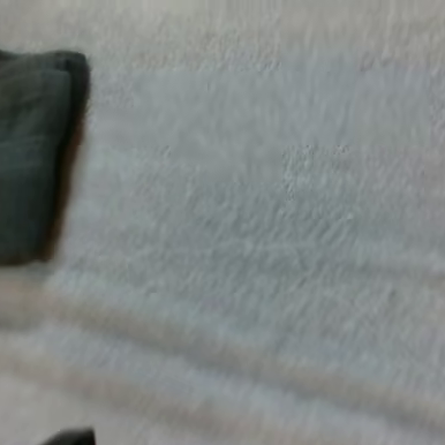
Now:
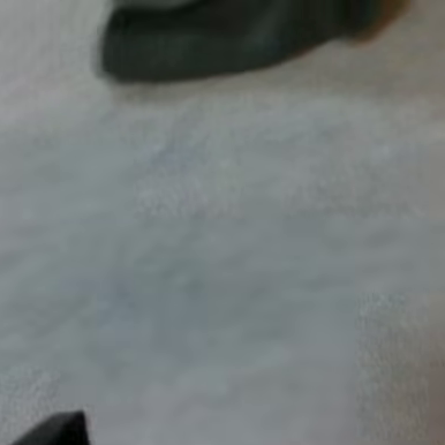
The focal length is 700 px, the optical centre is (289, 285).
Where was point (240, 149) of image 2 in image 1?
out of view
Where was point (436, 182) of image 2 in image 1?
out of view
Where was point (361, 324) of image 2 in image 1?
out of view
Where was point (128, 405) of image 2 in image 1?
out of view
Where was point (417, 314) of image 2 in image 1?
out of view
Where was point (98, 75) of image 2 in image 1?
out of view
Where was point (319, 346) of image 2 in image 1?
out of view
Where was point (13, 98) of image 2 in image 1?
out of view
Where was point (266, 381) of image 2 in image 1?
out of view
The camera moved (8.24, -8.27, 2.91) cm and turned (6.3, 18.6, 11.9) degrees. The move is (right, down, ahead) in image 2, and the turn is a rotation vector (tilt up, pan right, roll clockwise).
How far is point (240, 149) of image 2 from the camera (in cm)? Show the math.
In image 1: out of view, so can't triangulate
Estimated depth ≈ 34.0 cm
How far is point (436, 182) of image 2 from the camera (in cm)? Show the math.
In image 1: out of view, so can't triangulate
Estimated depth ≈ 31.4 cm
